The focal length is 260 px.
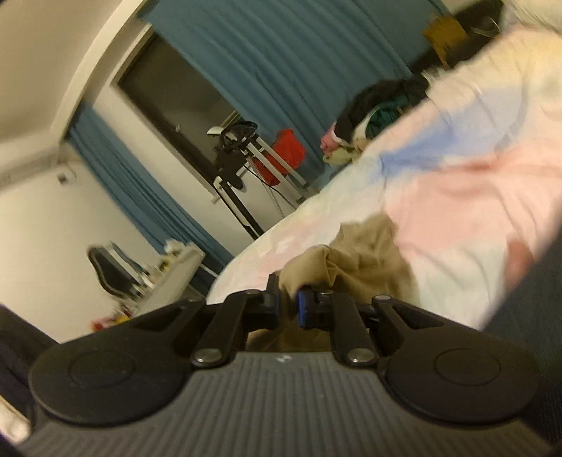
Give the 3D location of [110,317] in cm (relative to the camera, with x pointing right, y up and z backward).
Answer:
(-113.3, -63.4, -132.2)

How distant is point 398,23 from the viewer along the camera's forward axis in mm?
1289

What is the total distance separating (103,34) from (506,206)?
97.17 inches

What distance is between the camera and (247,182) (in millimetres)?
1949

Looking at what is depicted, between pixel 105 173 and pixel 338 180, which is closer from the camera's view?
pixel 338 180

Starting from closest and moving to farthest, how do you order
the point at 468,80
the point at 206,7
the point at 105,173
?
the point at 468,80
the point at 206,7
the point at 105,173

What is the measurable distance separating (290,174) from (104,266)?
1445mm

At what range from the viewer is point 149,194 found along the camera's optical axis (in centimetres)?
194.3

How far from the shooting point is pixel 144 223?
201.3 cm

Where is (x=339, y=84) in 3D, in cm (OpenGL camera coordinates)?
(35.4, 88.9, -154.7)

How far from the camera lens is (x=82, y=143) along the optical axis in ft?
5.851

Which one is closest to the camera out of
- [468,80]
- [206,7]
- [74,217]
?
[468,80]

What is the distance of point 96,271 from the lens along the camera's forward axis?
1.425m

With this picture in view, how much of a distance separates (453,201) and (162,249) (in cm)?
221.7

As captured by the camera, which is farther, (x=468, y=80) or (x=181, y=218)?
(x=181, y=218)

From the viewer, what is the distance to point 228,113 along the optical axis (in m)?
1.871

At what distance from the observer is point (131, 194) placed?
193.8cm

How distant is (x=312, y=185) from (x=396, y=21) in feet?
4.343

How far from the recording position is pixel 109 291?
142.6 centimetres

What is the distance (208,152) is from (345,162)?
1152 mm

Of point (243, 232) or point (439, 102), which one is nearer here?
point (439, 102)

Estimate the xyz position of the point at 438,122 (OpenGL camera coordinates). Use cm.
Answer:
(37.3, 23.5, -53.0)

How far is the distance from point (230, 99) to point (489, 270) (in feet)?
5.575
